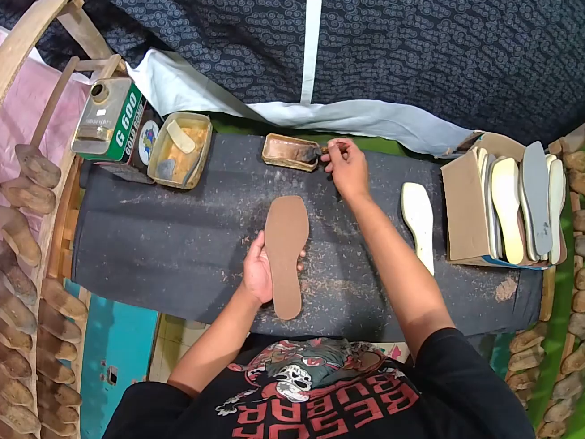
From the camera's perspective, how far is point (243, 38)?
506 millimetres

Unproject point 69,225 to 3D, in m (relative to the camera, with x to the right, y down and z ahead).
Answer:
(-0.633, 0.020, 0.599)

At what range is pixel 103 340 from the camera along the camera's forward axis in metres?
0.778

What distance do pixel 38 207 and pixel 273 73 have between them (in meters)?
0.644

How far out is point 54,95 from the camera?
0.480m

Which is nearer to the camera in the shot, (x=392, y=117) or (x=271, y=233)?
(x=271, y=233)

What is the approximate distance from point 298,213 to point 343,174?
0.379 feet

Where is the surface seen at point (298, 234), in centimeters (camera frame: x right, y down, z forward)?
(1.2, 2.9, 53.1)

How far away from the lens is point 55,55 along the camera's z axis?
1.598 feet

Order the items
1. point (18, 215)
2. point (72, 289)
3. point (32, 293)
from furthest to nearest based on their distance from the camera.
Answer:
point (72, 289)
point (18, 215)
point (32, 293)

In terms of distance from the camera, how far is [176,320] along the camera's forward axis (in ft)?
4.414

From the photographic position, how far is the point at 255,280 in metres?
0.502

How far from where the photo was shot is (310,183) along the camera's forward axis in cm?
66.1

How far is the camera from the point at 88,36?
1.405ft

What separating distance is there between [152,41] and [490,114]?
1.019 metres

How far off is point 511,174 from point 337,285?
504mm

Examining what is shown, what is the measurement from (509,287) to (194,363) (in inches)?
33.31

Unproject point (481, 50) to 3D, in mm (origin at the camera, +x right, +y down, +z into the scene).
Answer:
(474, -396, 453)

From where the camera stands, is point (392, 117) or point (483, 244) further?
point (392, 117)

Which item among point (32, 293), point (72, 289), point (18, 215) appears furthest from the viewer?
point (72, 289)

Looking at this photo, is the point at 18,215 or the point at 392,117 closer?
the point at 18,215

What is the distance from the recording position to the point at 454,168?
56.1 centimetres

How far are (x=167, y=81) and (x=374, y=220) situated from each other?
2.235 ft
